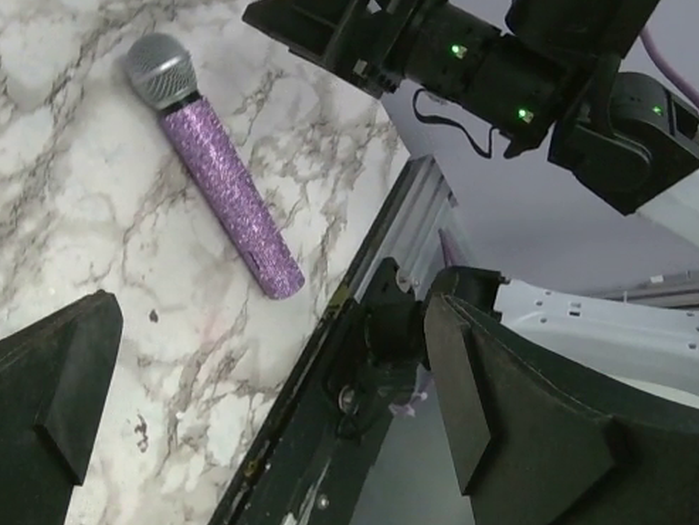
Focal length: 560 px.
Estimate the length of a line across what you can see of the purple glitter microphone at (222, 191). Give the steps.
Actual size ~ 23.9 cm
Endpoints: (143, 37), (278, 299)
Size in pixels = sqrt((278 - 143)**2 + (299 - 37)**2) = 295 px
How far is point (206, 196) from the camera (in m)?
0.463
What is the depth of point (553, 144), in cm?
35.6
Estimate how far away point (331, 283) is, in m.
0.582
